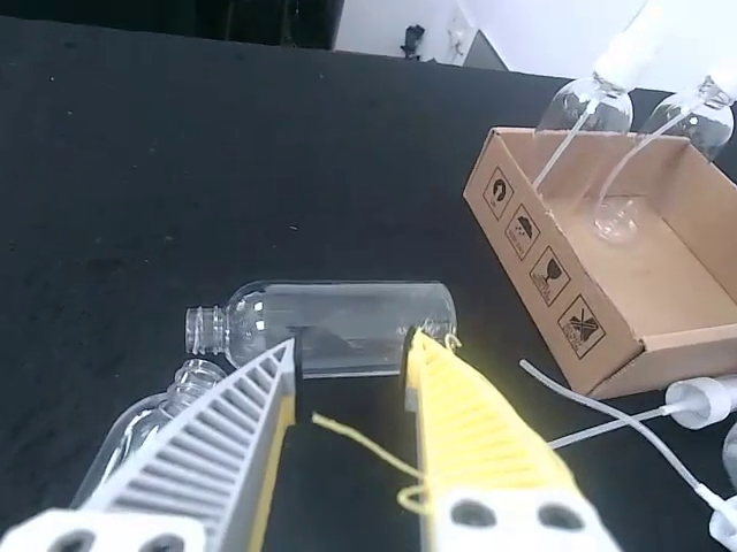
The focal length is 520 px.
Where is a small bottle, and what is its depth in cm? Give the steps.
Position in the image: (594, 104)
Endpoints: (579, 79), (629, 129)
Apparent size = √((629 - 579)² + (129 - 79)²) = 71 px
Real size ≈ 3.9 cm
Distance from the camera = focal length · real size / apparent size = 520 · 3.9 / 71 = 28.6 cm
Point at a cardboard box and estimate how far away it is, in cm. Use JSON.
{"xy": [656, 304], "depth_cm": 32.3}
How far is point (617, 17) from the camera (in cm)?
97.1
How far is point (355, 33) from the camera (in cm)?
201.8
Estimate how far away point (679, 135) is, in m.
0.327
